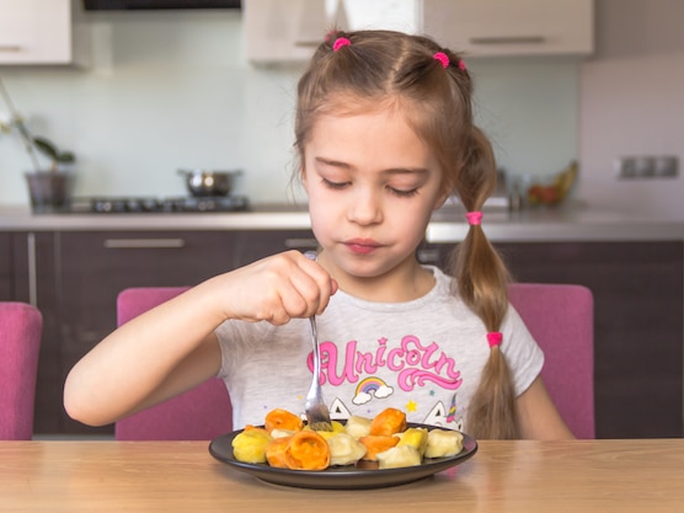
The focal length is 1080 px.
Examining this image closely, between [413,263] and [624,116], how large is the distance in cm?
239

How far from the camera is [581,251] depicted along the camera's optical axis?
2.98m

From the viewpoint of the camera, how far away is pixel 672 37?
3.61m

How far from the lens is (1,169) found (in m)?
3.71

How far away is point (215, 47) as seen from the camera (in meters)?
3.68

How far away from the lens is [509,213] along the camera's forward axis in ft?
10.9

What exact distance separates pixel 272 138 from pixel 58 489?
290 cm

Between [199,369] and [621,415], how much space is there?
195cm

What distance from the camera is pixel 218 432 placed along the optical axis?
146cm

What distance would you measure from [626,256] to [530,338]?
164 cm

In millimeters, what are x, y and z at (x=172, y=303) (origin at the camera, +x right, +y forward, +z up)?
(-173, 1095, -48)

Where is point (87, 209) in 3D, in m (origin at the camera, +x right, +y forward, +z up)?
(-0.81, 3.41, 0.15)

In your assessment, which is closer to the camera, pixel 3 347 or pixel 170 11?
pixel 3 347

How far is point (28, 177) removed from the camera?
139 inches

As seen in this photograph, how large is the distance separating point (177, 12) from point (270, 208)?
78 cm

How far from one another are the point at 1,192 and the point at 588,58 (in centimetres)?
206

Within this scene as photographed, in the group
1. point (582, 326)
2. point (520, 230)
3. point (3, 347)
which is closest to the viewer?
point (3, 347)

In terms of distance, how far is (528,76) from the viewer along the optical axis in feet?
11.9

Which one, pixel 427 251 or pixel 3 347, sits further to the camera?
pixel 427 251

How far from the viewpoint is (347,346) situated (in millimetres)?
1366

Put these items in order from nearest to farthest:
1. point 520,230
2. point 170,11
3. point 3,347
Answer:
1. point 3,347
2. point 520,230
3. point 170,11

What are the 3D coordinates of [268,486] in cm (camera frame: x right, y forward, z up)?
(-6, 87, -19)
